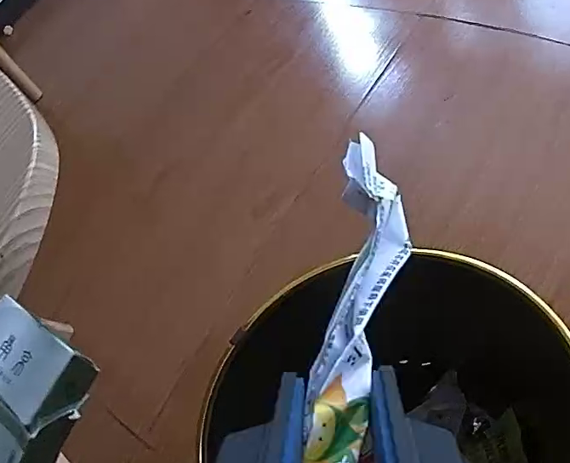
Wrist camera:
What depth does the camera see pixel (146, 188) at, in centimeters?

approximately 85.1 centimeters

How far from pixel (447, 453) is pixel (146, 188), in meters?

approximately 0.818 meters

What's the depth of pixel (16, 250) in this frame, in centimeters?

approximately 18.6 centimeters

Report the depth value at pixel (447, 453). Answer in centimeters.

approximately 8.4 centimeters

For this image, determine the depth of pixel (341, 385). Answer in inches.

approximately 4.5 inches

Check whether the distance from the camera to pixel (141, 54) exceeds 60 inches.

no

